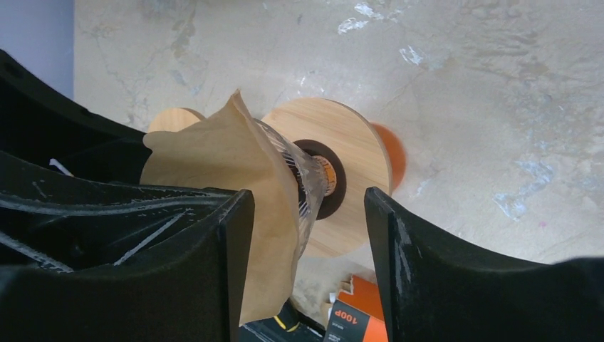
[request] So is the round wooden collar at pixel (x=318, y=119) closer to the fingertips, or the paper at pixel (x=219, y=154)? Reply in plain English.
[reply] That would be the paper.
